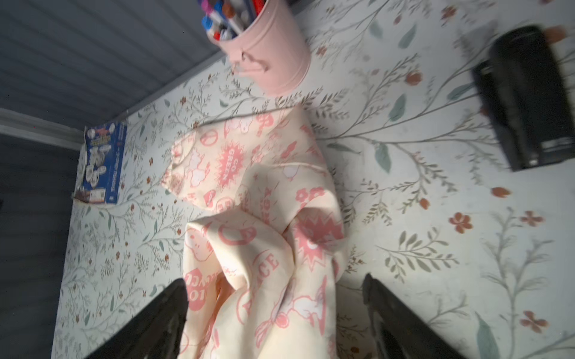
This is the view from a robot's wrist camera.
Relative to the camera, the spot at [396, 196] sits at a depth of 223 millimetres.
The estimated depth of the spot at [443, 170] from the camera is 208 millimetres.
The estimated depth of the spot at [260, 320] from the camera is 160 millimetres.
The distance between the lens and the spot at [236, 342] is 148 millimetres.
